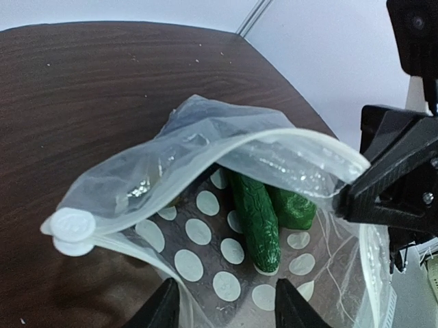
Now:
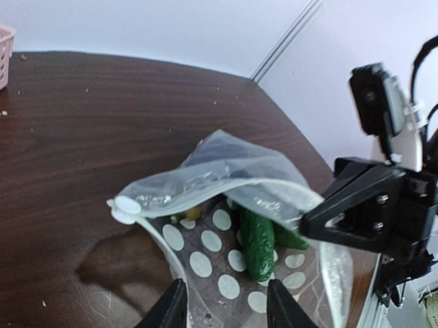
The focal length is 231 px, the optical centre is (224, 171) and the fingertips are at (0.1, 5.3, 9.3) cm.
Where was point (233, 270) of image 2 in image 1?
[230, 263]
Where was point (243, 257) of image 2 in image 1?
[239, 246]
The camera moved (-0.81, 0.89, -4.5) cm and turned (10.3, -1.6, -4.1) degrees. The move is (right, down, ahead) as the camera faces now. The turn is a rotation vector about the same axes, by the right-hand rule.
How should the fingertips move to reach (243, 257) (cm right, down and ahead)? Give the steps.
Same point in image 1: (239, 246)
Lens distortion: too large to triangulate
Estimated depth ≈ 27.1 cm
Right of the camera ≈ 2.3 cm
Down from the camera ≈ 10.7 cm
Offset = (right, down, depth) - fingertips = (2.3, 10.7, 27.1) - (0.1, 5.3, 9.3) = (2.2, 5.4, 17.8) cm
If I closed now, would that point be between the fingertips? no
